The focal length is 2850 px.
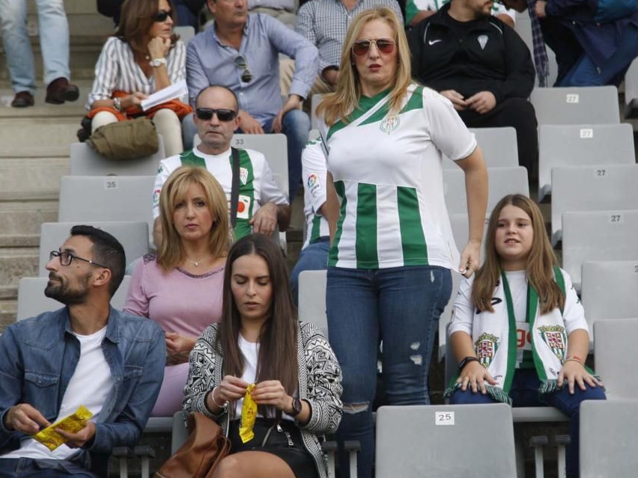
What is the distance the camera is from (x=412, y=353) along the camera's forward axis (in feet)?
27.8

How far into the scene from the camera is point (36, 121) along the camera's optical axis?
14.6m

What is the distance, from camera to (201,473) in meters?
8.31

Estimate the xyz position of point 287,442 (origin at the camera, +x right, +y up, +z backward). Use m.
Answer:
(-0.09, -0.61, -8.49)

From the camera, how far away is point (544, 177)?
12890 millimetres

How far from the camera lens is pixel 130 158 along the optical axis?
12807mm

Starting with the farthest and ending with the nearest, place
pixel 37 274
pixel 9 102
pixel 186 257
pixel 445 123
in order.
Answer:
pixel 9 102 → pixel 37 274 → pixel 186 257 → pixel 445 123

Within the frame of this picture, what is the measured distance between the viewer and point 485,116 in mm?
13325

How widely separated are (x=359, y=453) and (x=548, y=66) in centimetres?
663

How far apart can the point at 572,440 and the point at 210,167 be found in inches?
114

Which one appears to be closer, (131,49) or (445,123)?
(445,123)

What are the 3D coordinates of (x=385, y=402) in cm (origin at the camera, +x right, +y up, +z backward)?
(22, -55, -952)

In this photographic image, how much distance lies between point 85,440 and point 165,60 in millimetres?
5043

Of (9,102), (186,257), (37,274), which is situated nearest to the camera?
(186,257)

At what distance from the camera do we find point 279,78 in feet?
47.1

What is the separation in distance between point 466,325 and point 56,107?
5.74 meters

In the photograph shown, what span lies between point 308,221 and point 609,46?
3376 mm

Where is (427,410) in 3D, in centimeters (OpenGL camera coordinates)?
(32, -51, -854)

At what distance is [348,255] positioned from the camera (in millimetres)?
8476

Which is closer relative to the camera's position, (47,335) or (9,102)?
(47,335)

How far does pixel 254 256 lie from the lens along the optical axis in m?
8.79

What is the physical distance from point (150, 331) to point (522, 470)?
1285mm
